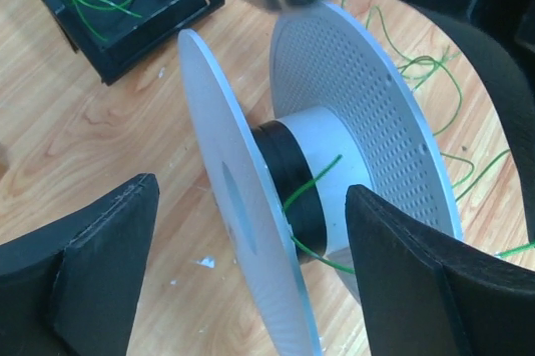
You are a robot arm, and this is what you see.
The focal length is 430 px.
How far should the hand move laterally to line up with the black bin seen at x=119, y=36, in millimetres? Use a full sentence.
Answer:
The side offset from the fingertips to the black bin seen at x=119, y=36 works out to 103 millimetres to the left.
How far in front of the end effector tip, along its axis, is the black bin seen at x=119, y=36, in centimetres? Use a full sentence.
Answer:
For the fingertips to be even with the black bin seen at x=119, y=36, the arm must advance 18.1 centimetres.
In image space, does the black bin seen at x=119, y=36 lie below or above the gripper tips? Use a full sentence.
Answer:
The black bin seen at x=119, y=36 appears above the gripper tips in the photo.
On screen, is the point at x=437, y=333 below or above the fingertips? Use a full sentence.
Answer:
In the picture, the point at x=437, y=333 is below the fingertips.
